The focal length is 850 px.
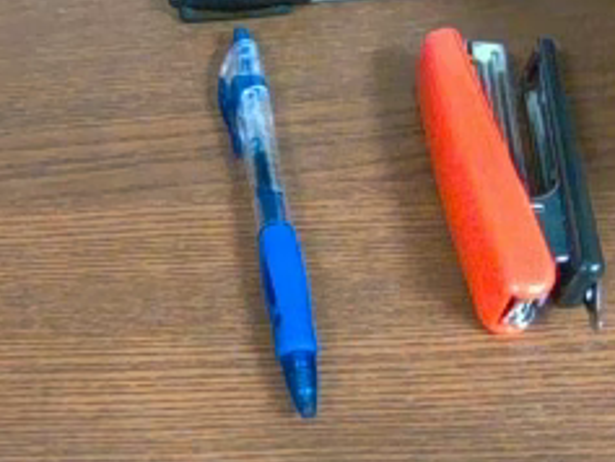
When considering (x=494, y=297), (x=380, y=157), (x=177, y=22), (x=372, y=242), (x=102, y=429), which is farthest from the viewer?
(x=177, y=22)

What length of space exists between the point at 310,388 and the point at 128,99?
12.3cm

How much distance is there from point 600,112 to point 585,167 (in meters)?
0.03

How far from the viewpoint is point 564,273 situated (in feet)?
0.80

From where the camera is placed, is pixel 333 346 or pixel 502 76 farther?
pixel 502 76

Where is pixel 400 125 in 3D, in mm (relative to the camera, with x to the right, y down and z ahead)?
(29, -34, 284)

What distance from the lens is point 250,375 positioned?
225 millimetres

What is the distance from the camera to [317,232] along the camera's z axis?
0.26 m

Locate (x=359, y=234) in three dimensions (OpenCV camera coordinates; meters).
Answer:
(0.014, 0.001, 0.257)

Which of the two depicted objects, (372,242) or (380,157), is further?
(380,157)

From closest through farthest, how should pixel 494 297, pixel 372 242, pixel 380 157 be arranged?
pixel 494 297 → pixel 372 242 → pixel 380 157

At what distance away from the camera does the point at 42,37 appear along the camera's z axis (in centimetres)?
29.8

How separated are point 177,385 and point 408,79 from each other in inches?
5.41

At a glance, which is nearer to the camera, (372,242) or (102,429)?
(102,429)

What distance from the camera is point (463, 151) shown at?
0.25 meters

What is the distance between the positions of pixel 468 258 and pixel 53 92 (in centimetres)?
14.7

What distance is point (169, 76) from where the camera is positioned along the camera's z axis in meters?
0.29

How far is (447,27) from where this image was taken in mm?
316

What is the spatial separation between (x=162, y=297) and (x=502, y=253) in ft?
0.30

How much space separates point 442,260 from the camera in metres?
0.25

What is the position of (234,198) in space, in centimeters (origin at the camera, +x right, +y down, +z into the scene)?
(-2.3, -1.0, 26.1)

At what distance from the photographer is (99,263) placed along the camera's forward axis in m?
0.24

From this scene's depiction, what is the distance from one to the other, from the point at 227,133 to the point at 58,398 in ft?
0.34
